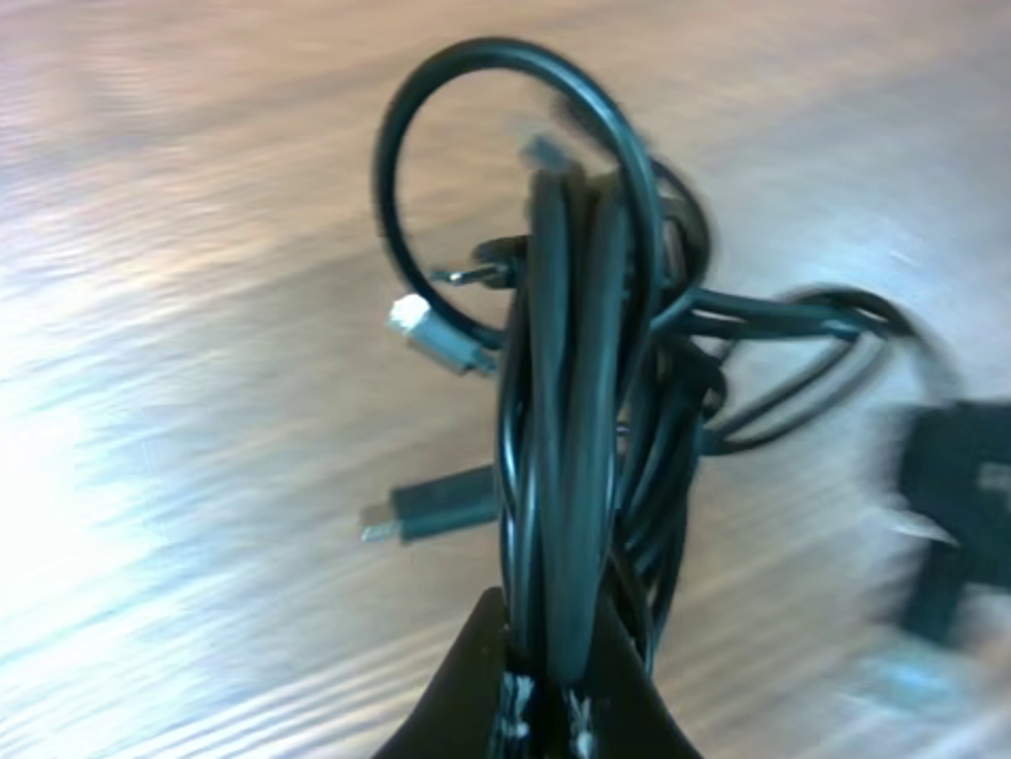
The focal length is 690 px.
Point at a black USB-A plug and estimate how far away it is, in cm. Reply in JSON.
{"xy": [433, 507], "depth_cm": 22.2}
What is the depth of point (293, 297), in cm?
22.0
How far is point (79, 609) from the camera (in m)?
0.201
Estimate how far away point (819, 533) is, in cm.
25.5
